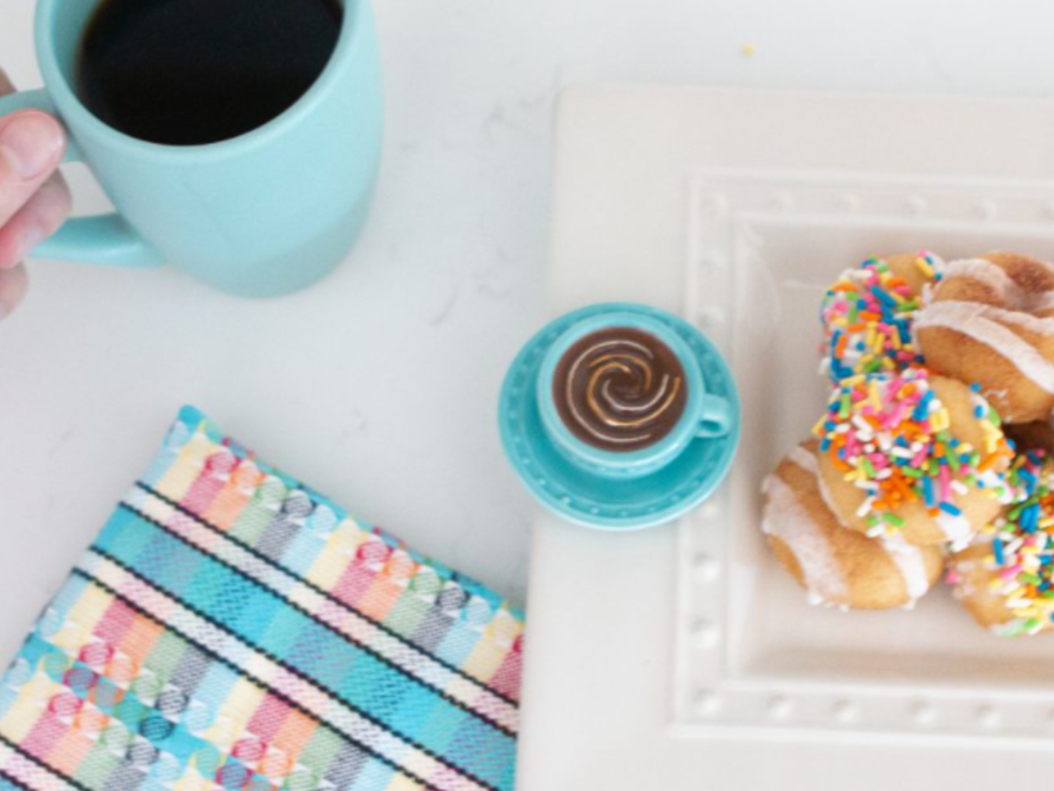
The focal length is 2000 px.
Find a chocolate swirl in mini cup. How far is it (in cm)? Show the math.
Position in the image: (620, 389)
Opposite edges: (552, 385), (685, 393)
Apparent span = sqrt((685 - 552)**2 + (393 - 385)**2) = 133 px
True span ~ 3.6 cm
Depth = focal length * true span / apparent span = 2000 * 3.6 / 133 = 54.1 cm
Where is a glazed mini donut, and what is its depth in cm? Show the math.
Position in the image: (912, 456)
Opposite edges: (818, 422), (1008, 495)
Apparent span = sqrt((1008 - 818)**2 + (495 - 422)**2) = 204 px
True span ~ 5.3 cm
Depth = focal length * true span / apparent span = 2000 * 5.3 / 204 = 52.0 cm
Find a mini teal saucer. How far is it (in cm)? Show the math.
Position in the image: (604, 488)
Opposite edges: (498, 419), (731, 458)
Apparent span = sqrt((731 - 498)**2 + (458 - 419)**2) = 236 px
True span ~ 6.5 cm
Depth = focal length * true span / apparent span = 2000 * 6.5 / 236 = 55.1 cm
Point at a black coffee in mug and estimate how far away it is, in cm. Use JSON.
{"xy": [206, 41], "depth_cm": 54.0}
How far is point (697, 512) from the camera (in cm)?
56.5
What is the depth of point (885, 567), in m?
0.54
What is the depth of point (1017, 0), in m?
0.65
